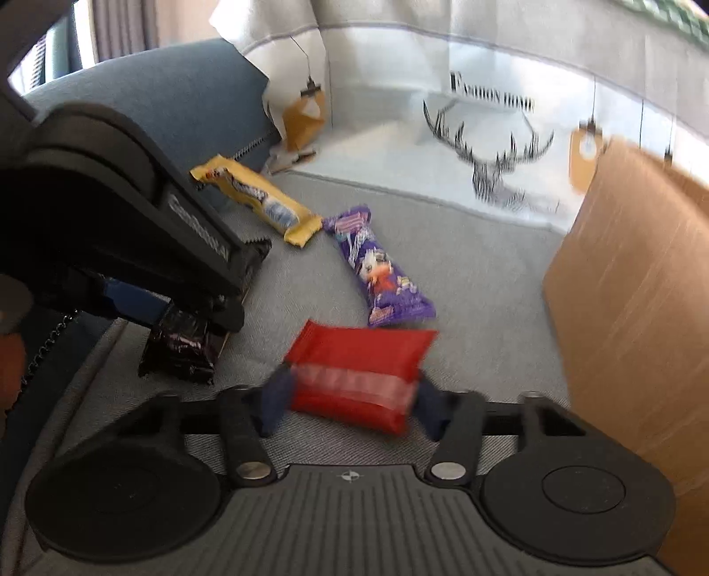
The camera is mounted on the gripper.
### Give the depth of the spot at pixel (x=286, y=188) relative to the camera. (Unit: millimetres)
302 mm, roughly.

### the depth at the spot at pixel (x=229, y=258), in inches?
Around 4.0 in.

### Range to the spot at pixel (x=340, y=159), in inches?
Somewhere near 13.5 in.

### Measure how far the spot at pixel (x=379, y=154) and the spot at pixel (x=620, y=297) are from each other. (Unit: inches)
Estimated: 11.9 in.

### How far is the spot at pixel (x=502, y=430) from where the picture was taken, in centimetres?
Somewhere near 8.1 cm.

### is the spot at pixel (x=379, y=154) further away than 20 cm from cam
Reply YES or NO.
YES

